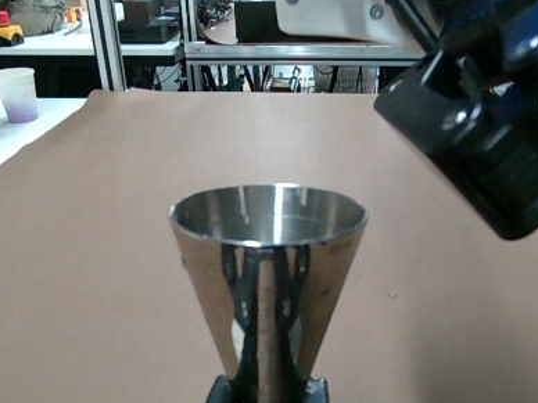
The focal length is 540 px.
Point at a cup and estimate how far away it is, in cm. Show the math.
Location: (14, 83)
Opposite edges: (11, 68), (16, 121)
Apparent span = sqrt((16 - 11)**2 + (121 - 68)**2) = 53 px
Real span ~ 9.7 cm
Distance from the camera = focal length * real span / apparent span = 540 * 9.7 / 53 = 98.8 cm
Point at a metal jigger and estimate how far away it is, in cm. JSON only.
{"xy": [266, 249], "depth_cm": 10.9}
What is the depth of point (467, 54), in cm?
18.1
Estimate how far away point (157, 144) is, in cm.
85.8
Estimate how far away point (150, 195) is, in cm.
68.8
